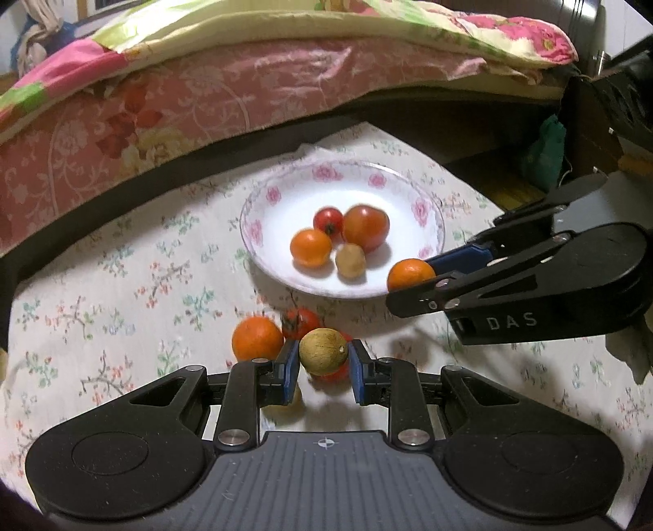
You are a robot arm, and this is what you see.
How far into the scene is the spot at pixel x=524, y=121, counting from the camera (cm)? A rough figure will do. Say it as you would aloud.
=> Seventy-four centimetres
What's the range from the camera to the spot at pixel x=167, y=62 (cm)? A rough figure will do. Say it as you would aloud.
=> Twenty-four centimetres
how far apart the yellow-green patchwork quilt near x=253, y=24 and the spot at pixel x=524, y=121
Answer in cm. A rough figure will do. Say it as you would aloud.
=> Eighty-nine centimetres
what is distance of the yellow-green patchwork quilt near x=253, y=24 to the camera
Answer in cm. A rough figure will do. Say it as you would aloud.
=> Twenty-six centimetres
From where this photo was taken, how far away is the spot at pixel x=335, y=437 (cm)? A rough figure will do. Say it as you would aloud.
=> Six centimetres
